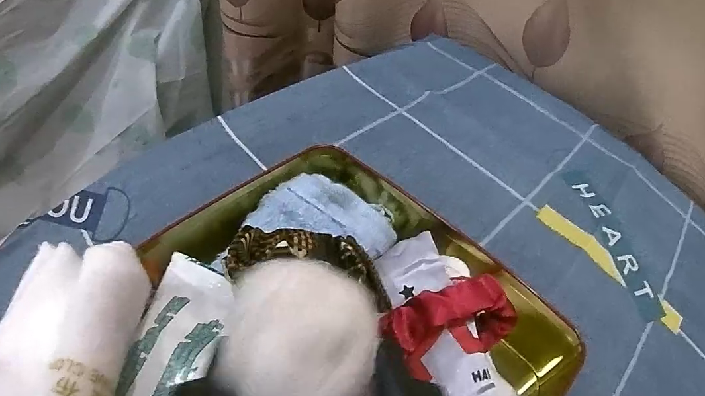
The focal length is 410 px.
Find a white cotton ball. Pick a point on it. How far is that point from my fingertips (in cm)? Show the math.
Where the fingertips would meet: at (309, 355), depth ≈ 12.9 cm
White cotton ball: at (295, 365), depth ≈ 9.3 cm
Forward = object depth − fingertip depth = 9.3 − 12.9 = -3.6 cm
Right of the fingertips ≈ -0.4 cm
Down from the fingertips ≈ -0.8 cm
Straight-line distance = √(forward² + right² + down²) = √((-3.6)² + (-0.4)² + (-0.8)²) = 3.7 cm
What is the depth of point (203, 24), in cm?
57.5
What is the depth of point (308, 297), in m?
0.10
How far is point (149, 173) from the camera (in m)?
0.27
